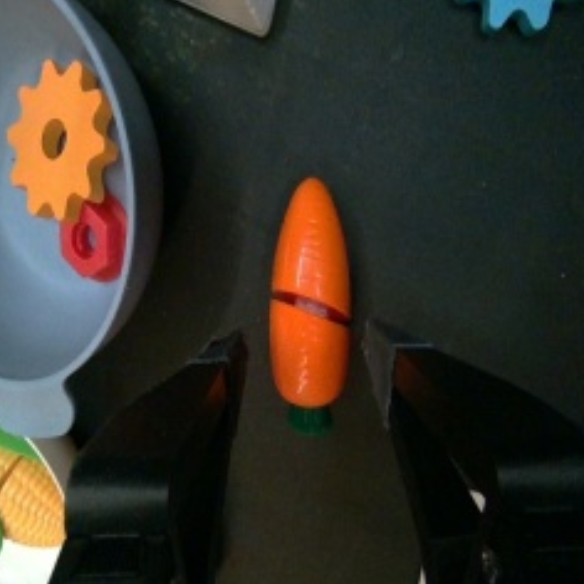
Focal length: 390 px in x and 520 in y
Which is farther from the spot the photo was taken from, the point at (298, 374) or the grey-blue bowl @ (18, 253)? the grey-blue bowl @ (18, 253)
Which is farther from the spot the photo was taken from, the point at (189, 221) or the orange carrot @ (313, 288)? the point at (189, 221)
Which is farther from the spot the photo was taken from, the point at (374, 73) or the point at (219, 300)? the point at (219, 300)
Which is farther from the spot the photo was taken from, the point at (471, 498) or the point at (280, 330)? the point at (280, 330)
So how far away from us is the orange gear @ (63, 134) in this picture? 6.9 in
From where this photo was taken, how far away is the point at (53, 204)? 6.6 in
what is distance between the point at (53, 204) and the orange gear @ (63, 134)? 1.0 in
